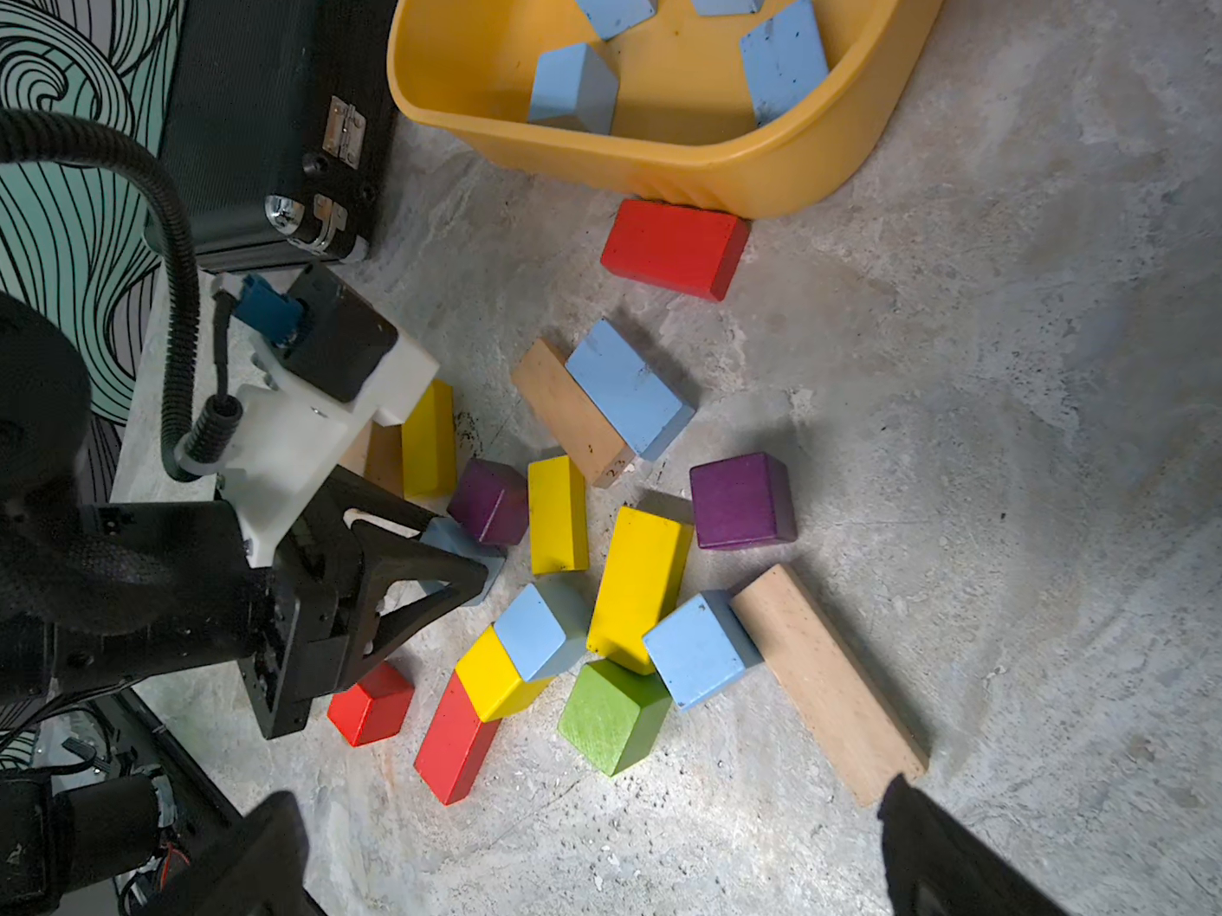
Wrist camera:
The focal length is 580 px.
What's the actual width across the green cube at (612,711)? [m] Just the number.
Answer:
0.04
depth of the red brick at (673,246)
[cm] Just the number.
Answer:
25
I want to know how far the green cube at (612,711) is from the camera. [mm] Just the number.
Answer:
227
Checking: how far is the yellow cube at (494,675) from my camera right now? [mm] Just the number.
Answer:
261
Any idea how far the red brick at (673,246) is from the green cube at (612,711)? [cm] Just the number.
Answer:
18
